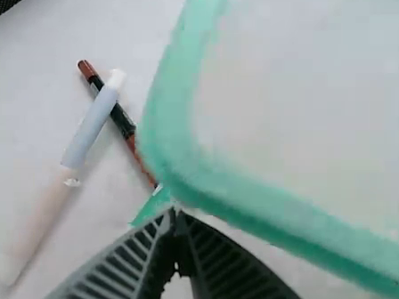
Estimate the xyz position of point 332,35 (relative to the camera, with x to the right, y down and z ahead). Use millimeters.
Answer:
(77, -67, 236)

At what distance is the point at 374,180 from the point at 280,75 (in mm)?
76

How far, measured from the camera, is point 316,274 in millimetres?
173

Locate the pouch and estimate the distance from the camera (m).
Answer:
(314,108), 0.214 m

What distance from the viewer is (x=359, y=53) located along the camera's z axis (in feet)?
0.748

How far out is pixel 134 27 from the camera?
27.8 centimetres

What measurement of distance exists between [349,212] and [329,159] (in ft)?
0.092

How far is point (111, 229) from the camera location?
212mm

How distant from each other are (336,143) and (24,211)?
17.7 centimetres

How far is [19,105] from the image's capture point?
10.86 inches

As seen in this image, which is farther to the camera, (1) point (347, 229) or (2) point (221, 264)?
(1) point (347, 229)

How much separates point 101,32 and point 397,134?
20.1cm

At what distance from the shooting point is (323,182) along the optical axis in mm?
195

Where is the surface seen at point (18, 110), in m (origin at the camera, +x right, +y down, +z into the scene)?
(-0.124, -0.026, 0.273)

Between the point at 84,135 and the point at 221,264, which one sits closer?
the point at 221,264

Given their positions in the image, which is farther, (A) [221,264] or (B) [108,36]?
(B) [108,36]

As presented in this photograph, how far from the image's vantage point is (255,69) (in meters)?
0.232

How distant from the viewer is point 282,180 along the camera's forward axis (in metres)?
0.197
